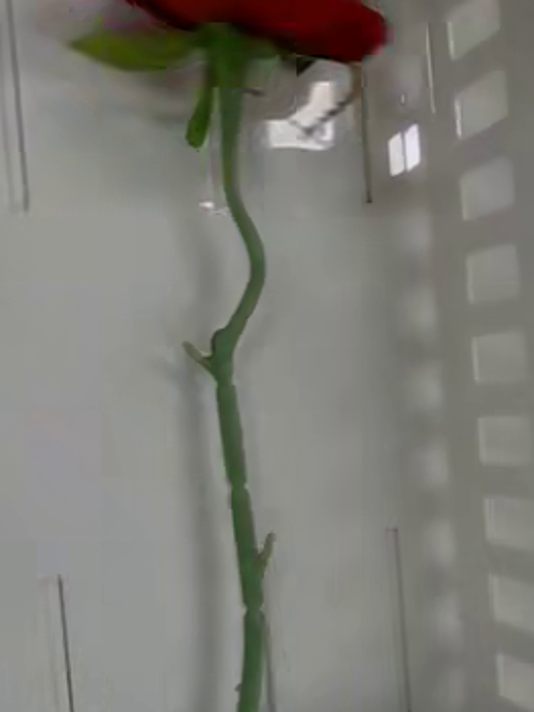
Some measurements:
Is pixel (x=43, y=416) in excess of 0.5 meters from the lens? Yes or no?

no

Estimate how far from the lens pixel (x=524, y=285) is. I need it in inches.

9.0 inches

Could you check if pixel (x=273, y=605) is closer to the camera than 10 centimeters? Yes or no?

no

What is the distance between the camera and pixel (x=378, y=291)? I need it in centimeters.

25.3 centimeters

